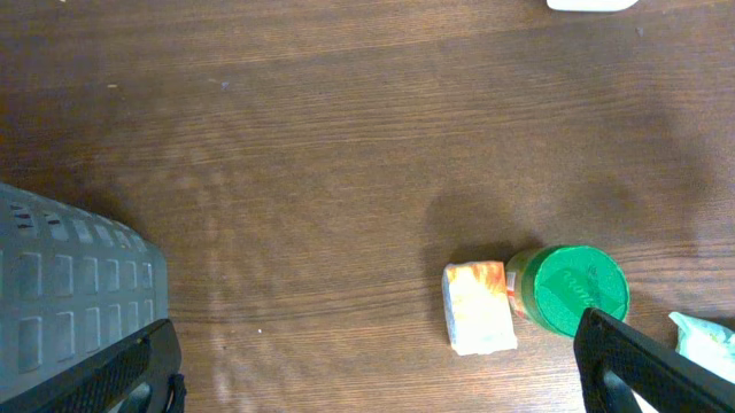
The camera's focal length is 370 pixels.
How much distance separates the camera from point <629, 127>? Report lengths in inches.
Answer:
14.4 inches
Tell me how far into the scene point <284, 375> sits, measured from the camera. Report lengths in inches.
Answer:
13.6 inches
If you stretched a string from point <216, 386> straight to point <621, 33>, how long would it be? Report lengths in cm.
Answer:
53.7 centimeters
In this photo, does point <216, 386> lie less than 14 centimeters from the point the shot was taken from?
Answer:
No
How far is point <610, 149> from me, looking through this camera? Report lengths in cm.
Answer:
36.4 centimeters
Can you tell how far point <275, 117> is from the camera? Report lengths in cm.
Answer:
39.2 centimeters
